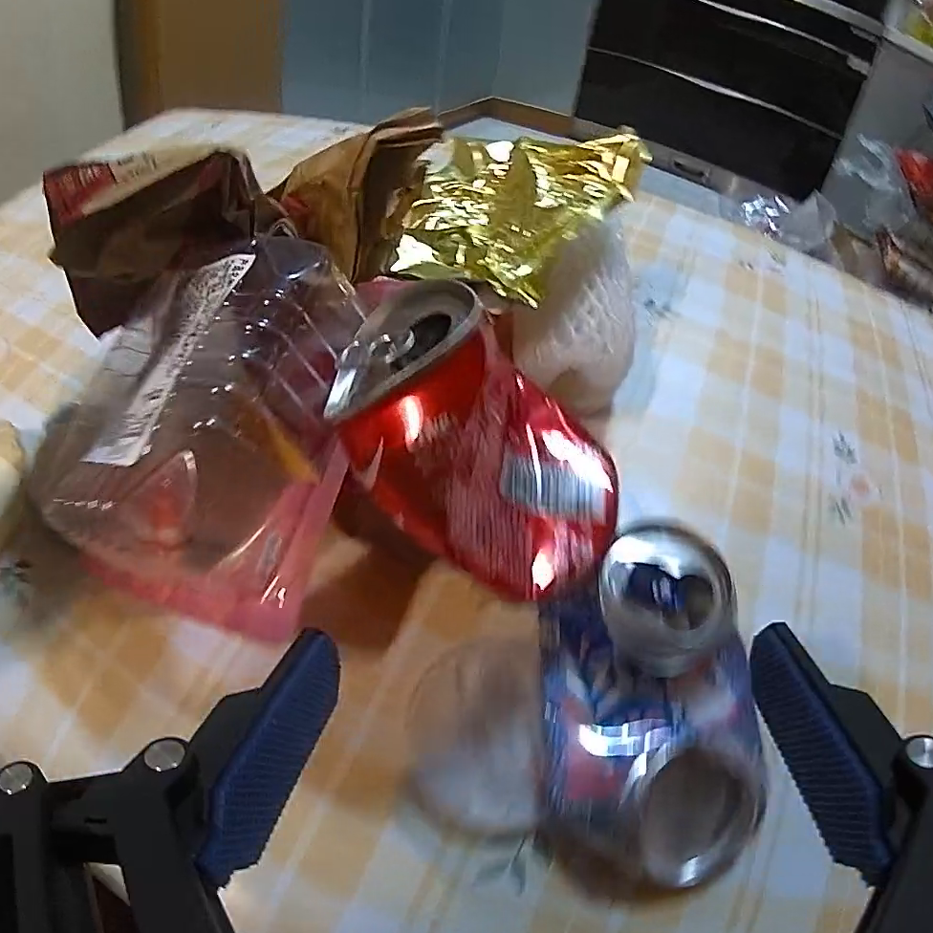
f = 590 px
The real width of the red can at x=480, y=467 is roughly 4.0 in.
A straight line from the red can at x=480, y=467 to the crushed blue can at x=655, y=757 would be 4.1 in long.
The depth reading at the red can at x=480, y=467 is 6.0 in.
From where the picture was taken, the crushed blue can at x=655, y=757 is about 6.5 in away.
